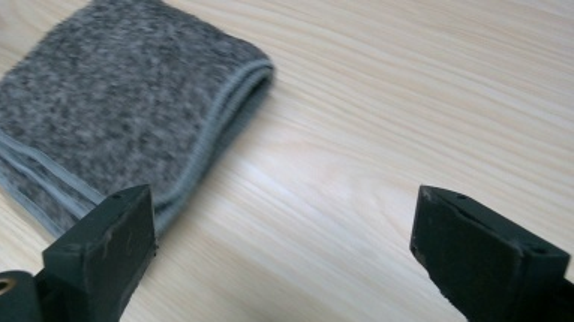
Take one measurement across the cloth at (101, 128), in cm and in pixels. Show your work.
True size ~ 14.6 cm
Endpoints: (27, 209), (201, 21)
Apparent size = sqrt((201 - 27)**2 + (209 - 21)**2) = 256 px
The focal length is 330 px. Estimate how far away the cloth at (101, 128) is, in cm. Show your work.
Depth = focal length * true size / apparent size = 330 * 14.6 / 256 = 18.8 cm
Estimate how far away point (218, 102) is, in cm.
17.3
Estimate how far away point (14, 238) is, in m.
0.163
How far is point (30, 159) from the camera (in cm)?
16.9
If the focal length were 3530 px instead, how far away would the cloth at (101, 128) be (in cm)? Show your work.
Depth = focal length * true size / apparent size = 3530 * 14.6 / 256 = 201.3 cm
